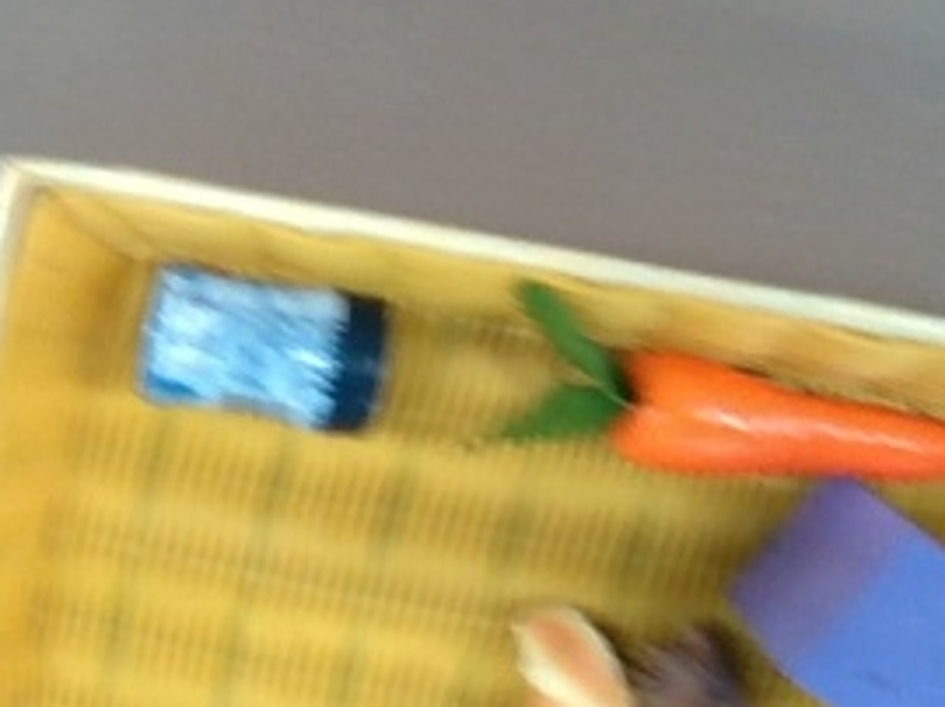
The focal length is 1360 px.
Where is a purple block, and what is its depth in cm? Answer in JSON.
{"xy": [855, 596], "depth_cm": 42.9}
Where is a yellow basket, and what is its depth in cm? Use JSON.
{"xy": [204, 621], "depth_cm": 50.3}
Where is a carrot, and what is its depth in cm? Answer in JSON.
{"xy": [677, 411], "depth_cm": 44.6}
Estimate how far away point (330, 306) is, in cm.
43.9
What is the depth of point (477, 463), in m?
0.489
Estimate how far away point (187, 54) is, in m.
0.470
